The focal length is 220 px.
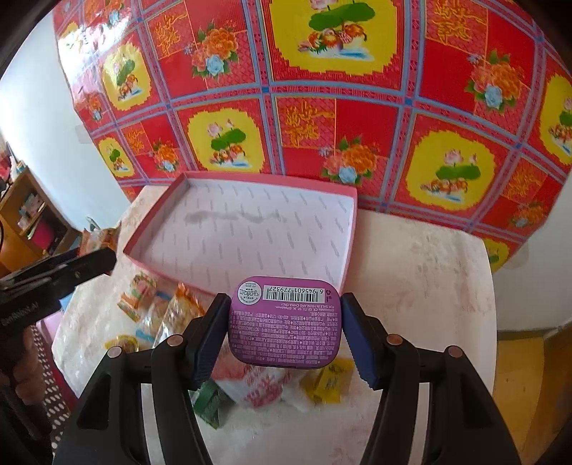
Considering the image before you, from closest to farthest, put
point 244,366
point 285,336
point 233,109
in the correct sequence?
point 285,336 → point 244,366 → point 233,109

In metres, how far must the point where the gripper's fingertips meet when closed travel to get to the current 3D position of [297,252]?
0.123

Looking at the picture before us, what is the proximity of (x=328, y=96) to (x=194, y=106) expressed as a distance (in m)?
0.167

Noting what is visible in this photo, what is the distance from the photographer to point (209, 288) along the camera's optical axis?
23.1cm

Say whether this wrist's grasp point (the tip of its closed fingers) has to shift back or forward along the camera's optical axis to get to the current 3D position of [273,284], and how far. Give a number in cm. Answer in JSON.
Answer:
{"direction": "back", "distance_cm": 2.4}

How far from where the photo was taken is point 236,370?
13.3cm

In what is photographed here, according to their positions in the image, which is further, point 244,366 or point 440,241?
point 440,241

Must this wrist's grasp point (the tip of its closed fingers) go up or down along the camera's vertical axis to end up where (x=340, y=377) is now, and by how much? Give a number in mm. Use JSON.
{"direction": "down", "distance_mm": 78}

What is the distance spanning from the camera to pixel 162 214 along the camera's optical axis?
30.2 centimetres

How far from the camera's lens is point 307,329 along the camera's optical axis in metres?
0.094

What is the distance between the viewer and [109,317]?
0.212 m

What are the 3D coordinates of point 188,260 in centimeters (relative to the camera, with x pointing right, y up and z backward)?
(-12.5, -2.7, -25.7)

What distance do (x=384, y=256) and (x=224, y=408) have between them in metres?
0.234

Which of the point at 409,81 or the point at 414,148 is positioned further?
the point at 414,148

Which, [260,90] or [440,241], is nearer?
[260,90]

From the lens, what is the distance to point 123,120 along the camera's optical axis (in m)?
0.254

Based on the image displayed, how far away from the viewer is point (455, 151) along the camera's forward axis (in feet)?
0.568

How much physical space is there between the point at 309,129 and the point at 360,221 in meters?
0.132

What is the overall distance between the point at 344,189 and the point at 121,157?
1.411 feet

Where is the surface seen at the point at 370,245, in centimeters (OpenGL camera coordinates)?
(9.9, -0.8, -24.8)

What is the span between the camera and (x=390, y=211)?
0.919 feet

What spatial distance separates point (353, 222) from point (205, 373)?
0.214m

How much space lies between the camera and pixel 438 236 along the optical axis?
0.242m

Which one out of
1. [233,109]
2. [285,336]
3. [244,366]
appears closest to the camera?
[285,336]

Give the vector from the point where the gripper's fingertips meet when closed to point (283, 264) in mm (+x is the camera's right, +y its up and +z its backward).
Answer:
(-5, 9, -113)

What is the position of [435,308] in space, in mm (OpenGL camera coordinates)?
(156, -73, -186)

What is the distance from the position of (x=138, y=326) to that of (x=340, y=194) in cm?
30.6
